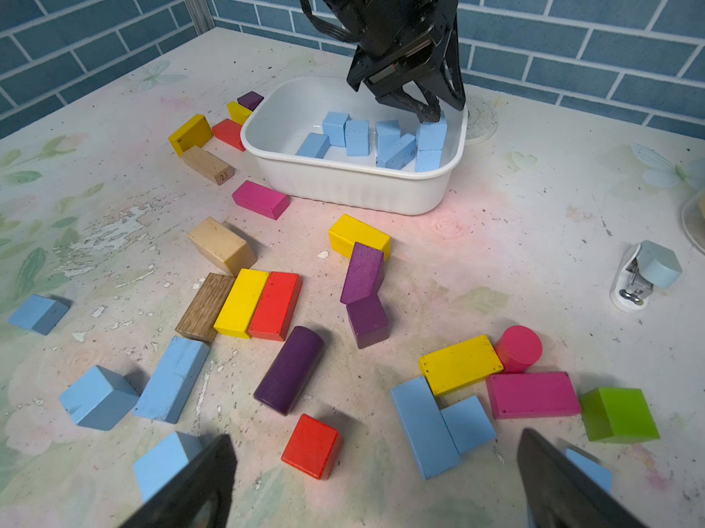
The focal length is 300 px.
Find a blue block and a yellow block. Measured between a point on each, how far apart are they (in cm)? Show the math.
Blue block: pixel (163, 398), depth ≈ 23.0 cm
Yellow block: pixel (463, 364), depth ≈ 23.6 cm
Difference in the image plane ≈ 23.6 cm
Depth difference = 23.6 − 23.0 = 0.6 cm
Distance = √(difference in the image plane² + depth difference²) = √(23.6² + 0.6²) = 23.6 cm
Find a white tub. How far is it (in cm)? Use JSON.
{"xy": [339, 178], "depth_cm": 31.6}
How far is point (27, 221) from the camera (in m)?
0.357
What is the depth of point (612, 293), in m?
0.281
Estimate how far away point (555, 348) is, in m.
0.258
